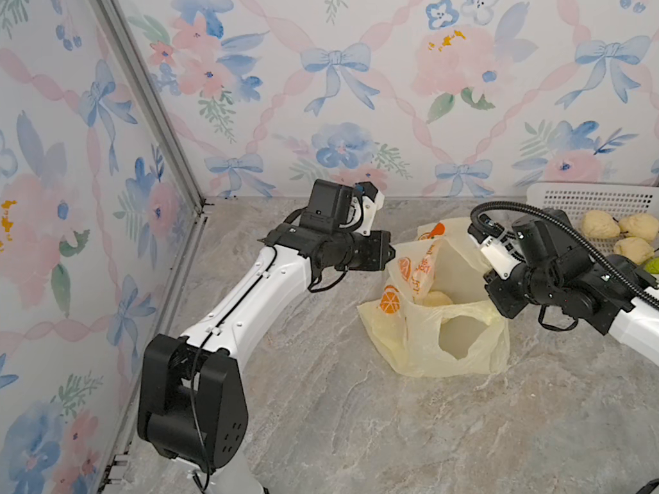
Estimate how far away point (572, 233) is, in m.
0.52
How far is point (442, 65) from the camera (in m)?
0.99
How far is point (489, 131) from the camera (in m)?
1.12
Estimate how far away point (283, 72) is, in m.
1.00
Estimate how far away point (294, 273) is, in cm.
58.9
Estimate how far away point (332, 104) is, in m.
1.06
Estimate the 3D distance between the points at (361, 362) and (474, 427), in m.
0.25
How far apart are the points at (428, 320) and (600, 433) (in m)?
0.40
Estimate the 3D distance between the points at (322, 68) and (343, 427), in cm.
71.6
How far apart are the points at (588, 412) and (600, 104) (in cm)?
65.7
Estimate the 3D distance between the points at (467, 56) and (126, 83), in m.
0.69
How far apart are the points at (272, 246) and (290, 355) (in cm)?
42.3
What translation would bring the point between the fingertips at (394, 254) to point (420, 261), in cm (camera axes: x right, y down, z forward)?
4.9, 1.4, 5.0
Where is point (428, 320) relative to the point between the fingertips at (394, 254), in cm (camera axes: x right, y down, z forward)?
5.6, 10.7, -9.2
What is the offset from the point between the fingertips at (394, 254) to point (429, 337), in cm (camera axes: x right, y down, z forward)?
5.9, 13.6, -8.7
